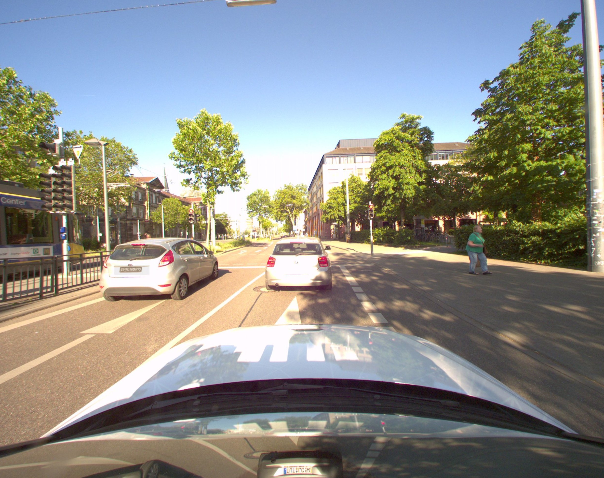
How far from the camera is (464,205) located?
28.7m

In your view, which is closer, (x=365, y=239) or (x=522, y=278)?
(x=522, y=278)

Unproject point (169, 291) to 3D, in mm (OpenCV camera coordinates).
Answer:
(-2895, 1131, 5210)

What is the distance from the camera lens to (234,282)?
290 inches

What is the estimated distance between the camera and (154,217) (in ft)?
201

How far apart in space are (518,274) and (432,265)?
2.88 metres

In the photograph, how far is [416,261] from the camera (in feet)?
37.1

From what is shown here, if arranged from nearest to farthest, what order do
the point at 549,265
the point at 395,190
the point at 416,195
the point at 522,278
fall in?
the point at 522,278, the point at 549,265, the point at 416,195, the point at 395,190

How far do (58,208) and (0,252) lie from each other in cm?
202

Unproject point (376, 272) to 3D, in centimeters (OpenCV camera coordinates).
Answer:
(273, 124, 888)

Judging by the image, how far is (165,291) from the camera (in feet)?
16.9

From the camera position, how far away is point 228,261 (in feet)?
43.6

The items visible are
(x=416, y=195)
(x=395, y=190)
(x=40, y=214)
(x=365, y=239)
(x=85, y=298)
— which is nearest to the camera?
(x=85, y=298)

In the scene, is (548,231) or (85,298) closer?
(85,298)

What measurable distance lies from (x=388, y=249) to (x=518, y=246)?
8729mm

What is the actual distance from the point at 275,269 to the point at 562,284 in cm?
704

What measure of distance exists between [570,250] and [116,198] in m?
46.5

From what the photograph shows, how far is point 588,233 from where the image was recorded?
23.9 feet

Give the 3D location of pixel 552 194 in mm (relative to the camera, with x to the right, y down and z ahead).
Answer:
(9813, -1730, 9374)

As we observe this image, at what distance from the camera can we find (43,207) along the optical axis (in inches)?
361

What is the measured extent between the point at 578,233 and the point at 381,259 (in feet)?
23.6

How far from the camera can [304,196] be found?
75279 mm

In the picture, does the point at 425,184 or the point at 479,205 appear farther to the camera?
the point at 479,205
